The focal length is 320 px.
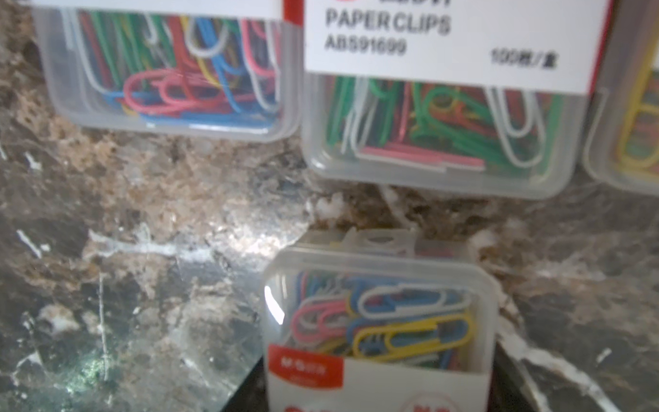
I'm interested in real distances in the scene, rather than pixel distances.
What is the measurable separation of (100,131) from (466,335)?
0.361ft

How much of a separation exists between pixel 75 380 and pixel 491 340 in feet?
0.498

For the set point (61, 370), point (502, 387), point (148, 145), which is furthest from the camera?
point (61, 370)

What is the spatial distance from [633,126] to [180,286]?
124mm

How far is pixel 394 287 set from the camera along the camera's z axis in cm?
6.7

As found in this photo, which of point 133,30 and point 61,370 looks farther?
point 61,370

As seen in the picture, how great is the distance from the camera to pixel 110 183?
0.107 metres

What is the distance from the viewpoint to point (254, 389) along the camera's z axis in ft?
0.269

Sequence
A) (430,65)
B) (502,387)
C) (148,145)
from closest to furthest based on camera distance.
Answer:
1. (430,65)
2. (502,387)
3. (148,145)

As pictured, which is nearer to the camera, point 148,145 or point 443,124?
point 443,124

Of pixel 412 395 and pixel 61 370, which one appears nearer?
pixel 412 395

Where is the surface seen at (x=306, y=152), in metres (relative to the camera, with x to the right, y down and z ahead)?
(-0.004, -0.010, 0.066)

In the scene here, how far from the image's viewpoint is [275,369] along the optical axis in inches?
3.02

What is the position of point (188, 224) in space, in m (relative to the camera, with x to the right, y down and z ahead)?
(-0.041, 0.005, 0.105)

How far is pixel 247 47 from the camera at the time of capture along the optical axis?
0.060 meters

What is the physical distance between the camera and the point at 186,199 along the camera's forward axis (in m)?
0.102

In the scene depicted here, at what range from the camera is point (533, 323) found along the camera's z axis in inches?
3.43

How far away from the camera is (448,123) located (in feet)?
0.183

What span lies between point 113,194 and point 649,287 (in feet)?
0.506

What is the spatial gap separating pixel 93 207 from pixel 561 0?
5.15 inches

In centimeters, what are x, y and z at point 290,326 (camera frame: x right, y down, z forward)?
(-0.8, 2.4, 7.4)

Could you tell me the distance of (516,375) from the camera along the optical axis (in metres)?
0.094

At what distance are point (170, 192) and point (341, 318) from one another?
64 mm
